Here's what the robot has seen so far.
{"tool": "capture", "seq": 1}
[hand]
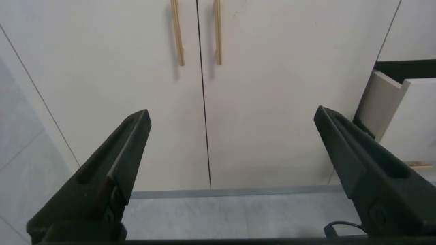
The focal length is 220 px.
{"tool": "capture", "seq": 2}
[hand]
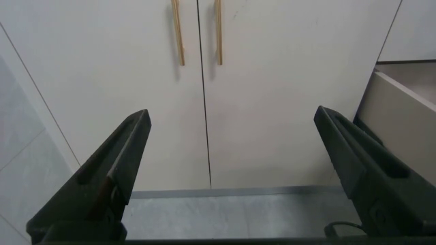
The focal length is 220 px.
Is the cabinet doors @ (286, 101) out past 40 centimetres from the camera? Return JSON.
{"answer": true}
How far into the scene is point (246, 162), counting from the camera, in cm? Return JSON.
{"answer_cm": 70.2}
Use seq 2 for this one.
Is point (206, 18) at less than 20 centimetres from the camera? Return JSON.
{"answer": false}
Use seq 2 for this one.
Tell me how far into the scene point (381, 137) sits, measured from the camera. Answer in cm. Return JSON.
{"answer_cm": 53.8}
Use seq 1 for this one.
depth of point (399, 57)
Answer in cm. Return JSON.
{"answer_cm": 50.8}
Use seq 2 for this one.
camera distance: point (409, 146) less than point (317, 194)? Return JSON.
{"answer": true}
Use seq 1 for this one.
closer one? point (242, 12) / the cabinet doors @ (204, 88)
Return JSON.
{"answer": "point (242, 12)"}
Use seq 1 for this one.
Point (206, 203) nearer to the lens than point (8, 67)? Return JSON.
{"answer": false}
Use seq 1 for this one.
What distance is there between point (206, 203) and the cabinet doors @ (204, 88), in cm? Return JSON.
{"answer_cm": 47.9}
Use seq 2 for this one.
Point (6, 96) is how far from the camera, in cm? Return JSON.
{"answer_cm": 49.9}
